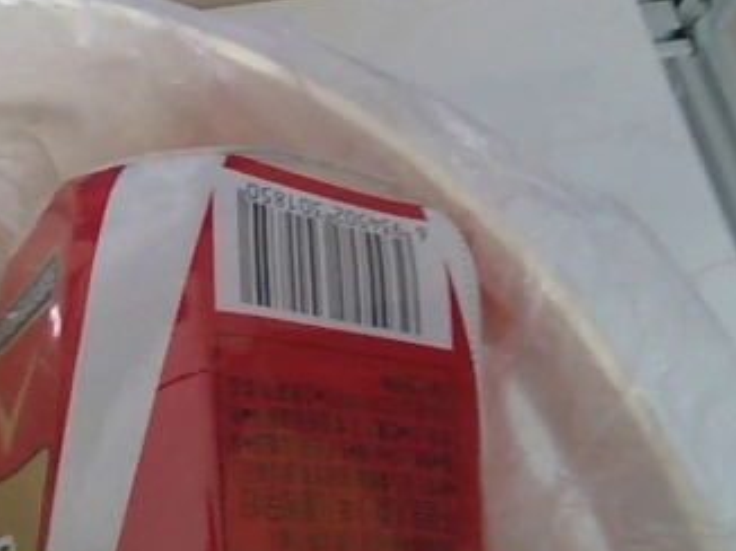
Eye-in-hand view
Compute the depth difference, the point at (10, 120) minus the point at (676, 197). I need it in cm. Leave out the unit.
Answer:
-32.8
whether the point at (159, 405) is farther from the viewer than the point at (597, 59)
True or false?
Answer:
False.
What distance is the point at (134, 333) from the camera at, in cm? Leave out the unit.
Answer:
9.9
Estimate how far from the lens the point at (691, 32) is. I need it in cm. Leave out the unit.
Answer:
56.8
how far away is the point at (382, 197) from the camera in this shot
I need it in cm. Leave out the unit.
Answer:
12.5
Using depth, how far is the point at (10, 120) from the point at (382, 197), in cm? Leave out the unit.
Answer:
8.3
